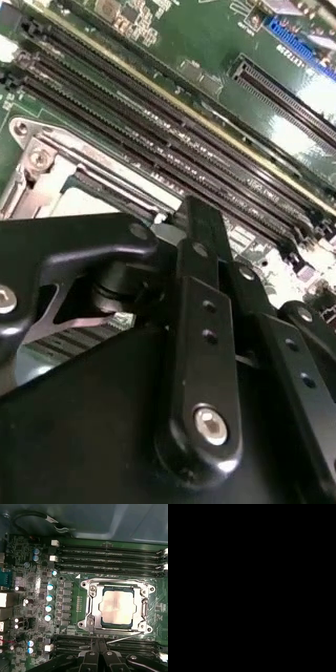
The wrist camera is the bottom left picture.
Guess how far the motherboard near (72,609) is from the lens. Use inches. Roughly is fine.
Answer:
8 in.
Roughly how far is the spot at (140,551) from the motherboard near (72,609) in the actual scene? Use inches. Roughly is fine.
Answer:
5 in.
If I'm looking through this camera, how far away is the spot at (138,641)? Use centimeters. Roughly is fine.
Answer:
18 cm.
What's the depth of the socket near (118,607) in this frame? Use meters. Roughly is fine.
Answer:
0.18 m.
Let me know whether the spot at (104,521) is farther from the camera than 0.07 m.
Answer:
Yes.
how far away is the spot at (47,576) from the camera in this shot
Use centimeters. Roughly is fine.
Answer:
19 cm.
